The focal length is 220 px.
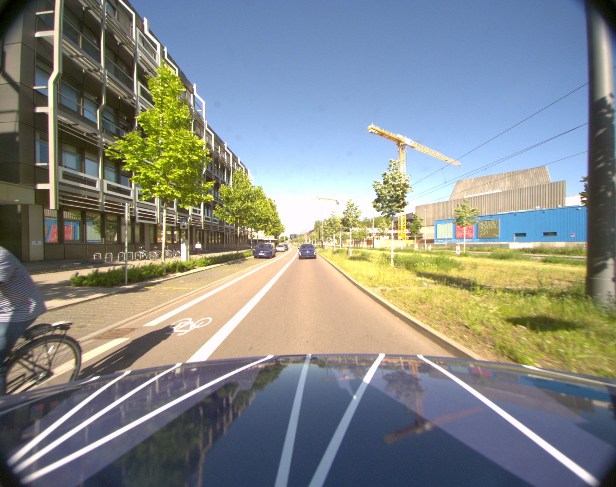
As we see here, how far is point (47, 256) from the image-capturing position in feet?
38.9

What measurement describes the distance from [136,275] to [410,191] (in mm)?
12955

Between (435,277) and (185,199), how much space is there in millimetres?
11941

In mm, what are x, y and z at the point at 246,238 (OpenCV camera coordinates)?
(-15947, -1907, 55218)

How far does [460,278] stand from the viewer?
882cm

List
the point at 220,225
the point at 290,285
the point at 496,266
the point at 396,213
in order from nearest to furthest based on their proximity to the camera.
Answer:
the point at 290,285
the point at 396,213
the point at 496,266
the point at 220,225

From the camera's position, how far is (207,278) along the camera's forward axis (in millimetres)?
10873

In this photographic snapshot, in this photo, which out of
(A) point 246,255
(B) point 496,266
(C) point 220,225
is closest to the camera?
(B) point 496,266

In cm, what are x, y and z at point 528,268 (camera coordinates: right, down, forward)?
(1141, 118, 1127)

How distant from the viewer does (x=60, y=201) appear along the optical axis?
1154 centimetres

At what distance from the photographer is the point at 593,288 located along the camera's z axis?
13.0ft

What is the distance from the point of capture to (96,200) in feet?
45.4

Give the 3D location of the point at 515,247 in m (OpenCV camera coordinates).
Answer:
(31.44, 0.31, 32.98)

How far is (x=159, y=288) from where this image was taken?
27.6ft

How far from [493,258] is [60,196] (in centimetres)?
2797

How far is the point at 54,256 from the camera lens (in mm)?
12137

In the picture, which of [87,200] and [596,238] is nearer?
[596,238]

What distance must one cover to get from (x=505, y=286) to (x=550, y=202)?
252ft

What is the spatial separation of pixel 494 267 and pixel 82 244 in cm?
2511

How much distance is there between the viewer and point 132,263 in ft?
50.3

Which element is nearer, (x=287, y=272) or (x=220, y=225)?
(x=287, y=272)

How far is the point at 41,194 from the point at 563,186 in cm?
9141

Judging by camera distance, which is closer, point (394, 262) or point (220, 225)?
point (394, 262)
